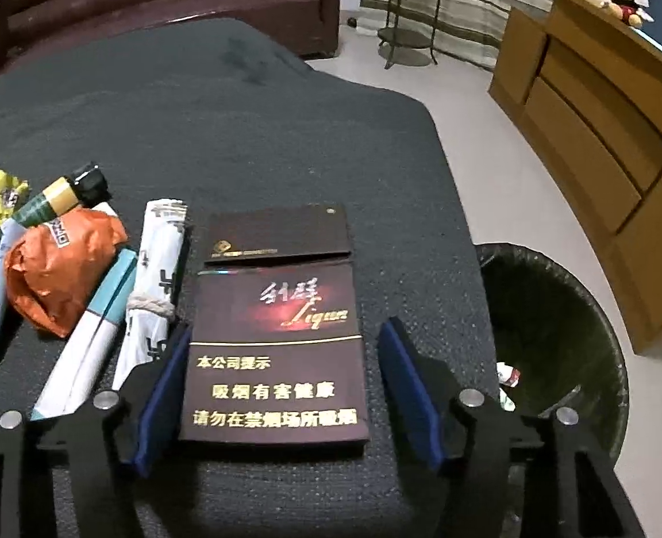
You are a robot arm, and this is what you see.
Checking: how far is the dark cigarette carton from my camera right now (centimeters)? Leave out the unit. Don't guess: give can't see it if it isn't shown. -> 10.2
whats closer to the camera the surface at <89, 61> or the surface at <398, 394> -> surface at <398, 394>
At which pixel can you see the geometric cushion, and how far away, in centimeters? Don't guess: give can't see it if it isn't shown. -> can't see it
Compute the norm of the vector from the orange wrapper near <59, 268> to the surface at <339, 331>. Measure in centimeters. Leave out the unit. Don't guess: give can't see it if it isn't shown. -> 10.2
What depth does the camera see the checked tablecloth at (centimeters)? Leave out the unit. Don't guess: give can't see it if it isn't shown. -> can't see it
